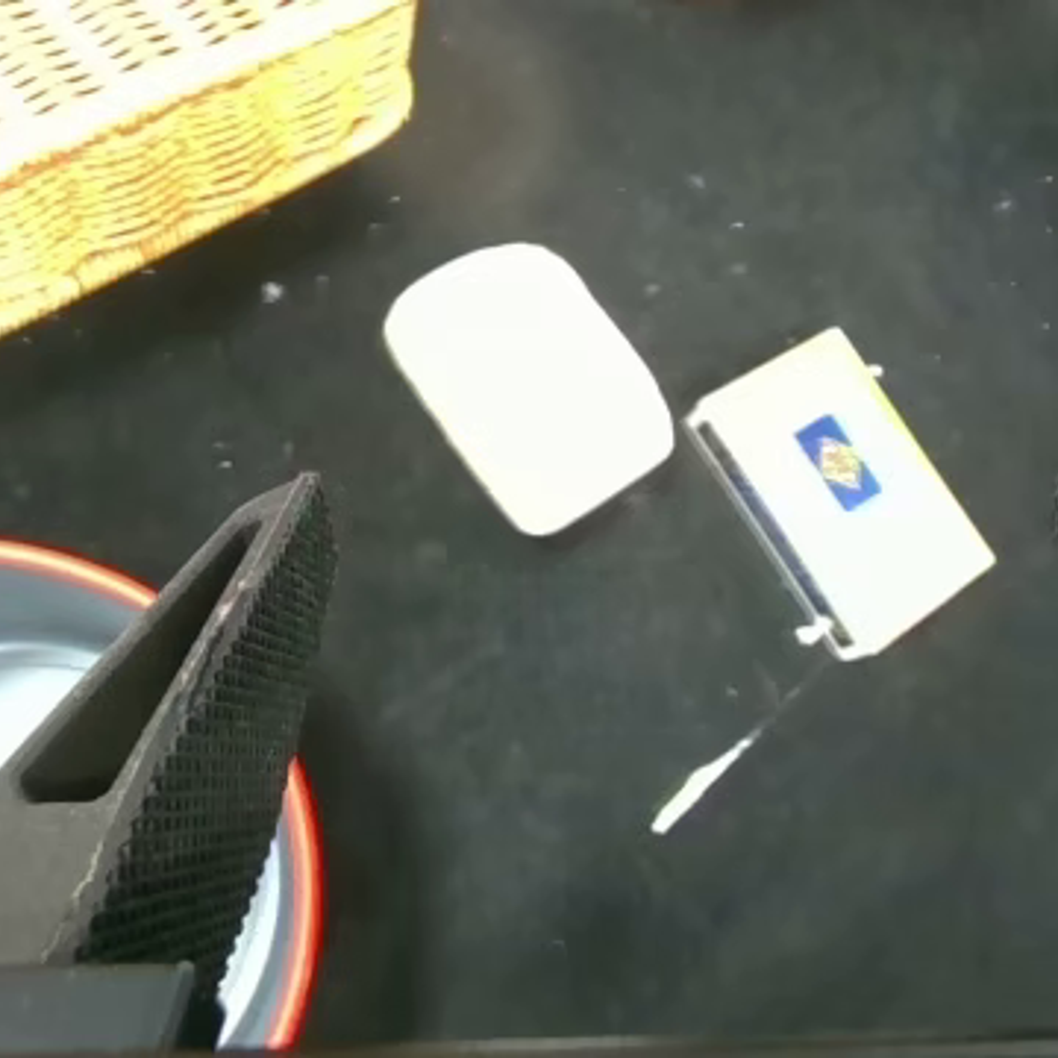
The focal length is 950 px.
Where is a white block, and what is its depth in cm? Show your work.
Location: (512, 354)
Opposite edges: (449, 262), (610, 494)
Size in the image = sqrt((610 - 449)^2 + (494 - 262)^2) = 282 px
True size: about 8.5 cm
Distance = focal length * true size / size in the image = 950 * 8.5 / 282 = 28.6 cm
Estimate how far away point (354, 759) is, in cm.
25.3
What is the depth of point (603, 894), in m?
0.262
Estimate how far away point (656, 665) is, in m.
0.287
